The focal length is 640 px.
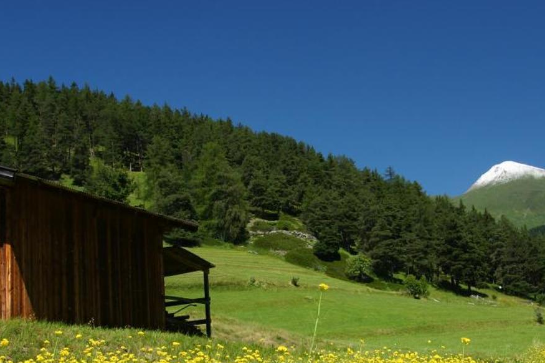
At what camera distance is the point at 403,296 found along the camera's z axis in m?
64.2

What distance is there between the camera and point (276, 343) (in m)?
26.6

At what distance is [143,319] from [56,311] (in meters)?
3.75

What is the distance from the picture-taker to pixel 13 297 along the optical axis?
706 inches

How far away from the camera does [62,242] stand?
759 inches

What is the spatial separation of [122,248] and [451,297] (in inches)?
2465

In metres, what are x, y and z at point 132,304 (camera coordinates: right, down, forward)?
(-4.67, 4.16, 21.45)

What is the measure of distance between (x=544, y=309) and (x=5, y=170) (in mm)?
65535

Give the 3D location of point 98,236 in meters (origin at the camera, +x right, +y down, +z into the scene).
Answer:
(-5.53, 1.82, 20.56)

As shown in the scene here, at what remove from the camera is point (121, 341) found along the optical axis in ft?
52.7

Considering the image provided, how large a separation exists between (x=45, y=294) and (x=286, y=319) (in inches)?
893

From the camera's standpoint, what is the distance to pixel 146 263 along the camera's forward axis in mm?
22596

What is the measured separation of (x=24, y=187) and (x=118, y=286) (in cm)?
459

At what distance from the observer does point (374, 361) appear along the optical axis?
12.4m

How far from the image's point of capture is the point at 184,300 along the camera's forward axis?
82.1ft

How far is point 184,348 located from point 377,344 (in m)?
19.0

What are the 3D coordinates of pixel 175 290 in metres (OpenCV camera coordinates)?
(-7.06, 8.06, 46.67)

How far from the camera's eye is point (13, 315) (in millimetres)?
17827
